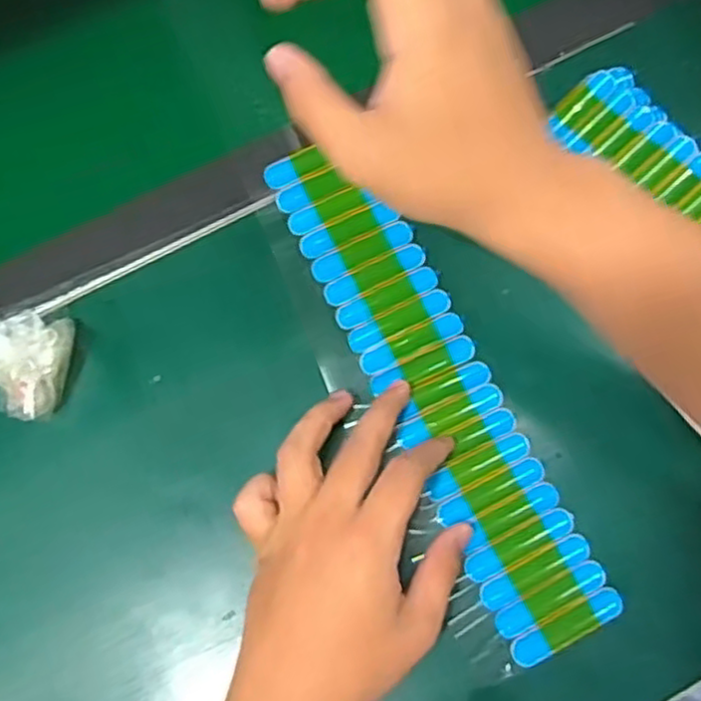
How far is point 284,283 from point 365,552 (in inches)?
6.61

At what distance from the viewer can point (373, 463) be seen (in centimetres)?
35.9

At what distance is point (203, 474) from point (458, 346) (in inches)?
6.37

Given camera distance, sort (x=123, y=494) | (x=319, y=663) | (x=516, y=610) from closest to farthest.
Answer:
1. (x=319, y=663)
2. (x=516, y=610)
3. (x=123, y=494)

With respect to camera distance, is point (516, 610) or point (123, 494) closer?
point (516, 610)

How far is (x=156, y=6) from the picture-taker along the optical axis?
0.787 meters

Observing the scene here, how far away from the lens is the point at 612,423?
390 millimetres

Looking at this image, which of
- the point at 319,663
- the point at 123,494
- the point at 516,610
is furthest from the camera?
the point at 123,494

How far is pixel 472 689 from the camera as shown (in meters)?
0.359

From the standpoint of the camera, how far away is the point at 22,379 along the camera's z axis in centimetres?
39.7

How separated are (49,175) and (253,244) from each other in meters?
0.417

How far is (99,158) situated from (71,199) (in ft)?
0.183

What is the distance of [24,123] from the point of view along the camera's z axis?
28.50 inches

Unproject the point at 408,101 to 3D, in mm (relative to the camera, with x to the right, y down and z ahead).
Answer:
(23, -93, 270)

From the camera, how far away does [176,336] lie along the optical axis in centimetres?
42.6

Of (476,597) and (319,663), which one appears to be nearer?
(319,663)

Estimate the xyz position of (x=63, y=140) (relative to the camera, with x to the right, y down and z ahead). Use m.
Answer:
(-0.292, -0.213, 0.752)

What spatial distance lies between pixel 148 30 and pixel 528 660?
0.730 m

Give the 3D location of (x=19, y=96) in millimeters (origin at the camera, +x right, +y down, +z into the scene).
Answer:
(-322, -247, 720)

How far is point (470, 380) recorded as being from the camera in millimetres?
401

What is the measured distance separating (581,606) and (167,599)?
21.9 centimetres

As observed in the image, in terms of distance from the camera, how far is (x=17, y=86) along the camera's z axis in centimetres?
71.8
